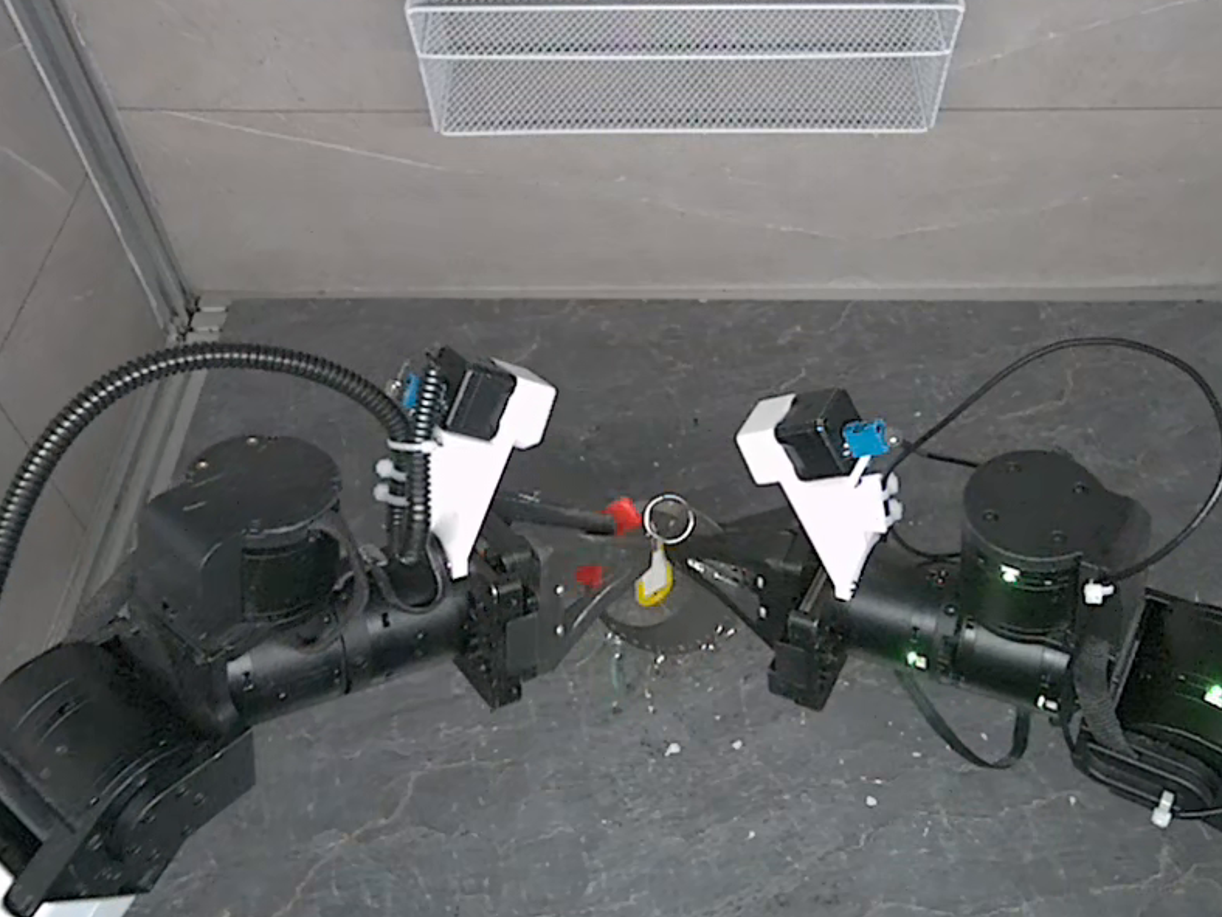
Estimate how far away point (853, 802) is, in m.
0.890
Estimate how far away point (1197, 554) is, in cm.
103.3
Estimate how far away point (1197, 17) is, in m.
1.009
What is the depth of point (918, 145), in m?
1.123
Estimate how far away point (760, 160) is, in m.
1.144
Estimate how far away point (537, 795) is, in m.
0.891
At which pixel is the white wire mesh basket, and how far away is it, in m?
(841, 41), 0.900 m
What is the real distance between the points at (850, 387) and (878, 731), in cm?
37.0
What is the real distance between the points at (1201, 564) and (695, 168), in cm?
60.7
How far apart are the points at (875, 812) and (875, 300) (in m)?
0.556
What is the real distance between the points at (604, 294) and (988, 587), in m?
0.822
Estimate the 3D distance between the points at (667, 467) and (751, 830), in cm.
35.1
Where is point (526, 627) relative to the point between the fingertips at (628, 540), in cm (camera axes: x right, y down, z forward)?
-4.2, 2.9, -7.0
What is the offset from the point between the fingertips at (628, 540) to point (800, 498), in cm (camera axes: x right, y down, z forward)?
7.9, -2.7, -6.4
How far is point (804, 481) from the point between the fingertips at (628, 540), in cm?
11.0
